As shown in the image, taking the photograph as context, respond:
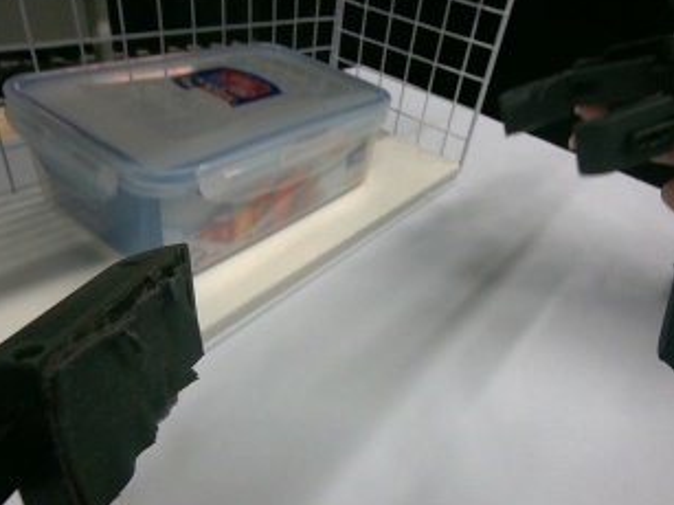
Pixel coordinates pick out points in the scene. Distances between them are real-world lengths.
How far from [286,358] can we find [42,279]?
0.12 meters

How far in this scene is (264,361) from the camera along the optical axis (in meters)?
0.23

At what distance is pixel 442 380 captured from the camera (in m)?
0.24

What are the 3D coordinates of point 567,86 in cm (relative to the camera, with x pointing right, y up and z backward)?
(12.9, 9.3, -25.2)

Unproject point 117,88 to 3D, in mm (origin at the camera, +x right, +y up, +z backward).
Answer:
(-114, 86, -258)

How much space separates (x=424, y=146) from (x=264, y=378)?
30.0 centimetres

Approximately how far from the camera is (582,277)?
1.068 ft

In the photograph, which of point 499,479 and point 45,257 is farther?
point 45,257

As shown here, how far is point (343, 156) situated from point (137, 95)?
0.12 m

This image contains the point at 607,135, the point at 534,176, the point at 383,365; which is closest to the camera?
the point at 607,135

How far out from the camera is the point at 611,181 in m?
0.47

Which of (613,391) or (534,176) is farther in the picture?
(534,176)

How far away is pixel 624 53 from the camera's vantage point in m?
0.25

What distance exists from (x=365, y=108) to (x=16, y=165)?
0.22m

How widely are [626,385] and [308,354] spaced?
176mm

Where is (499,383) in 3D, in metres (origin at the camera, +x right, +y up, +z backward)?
(0.085, -0.068, -0.240)

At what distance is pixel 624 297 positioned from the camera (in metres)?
0.31

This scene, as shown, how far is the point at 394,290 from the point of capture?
28.9cm

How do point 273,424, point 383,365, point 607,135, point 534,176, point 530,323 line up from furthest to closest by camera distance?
1. point 534,176
2. point 530,323
3. point 383,365
4. point 273,424
5. point 607,135

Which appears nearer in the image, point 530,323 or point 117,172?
point 117,172

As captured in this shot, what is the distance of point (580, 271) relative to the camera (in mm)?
331

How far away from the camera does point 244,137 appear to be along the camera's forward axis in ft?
0.77

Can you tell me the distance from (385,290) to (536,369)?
9.7cm
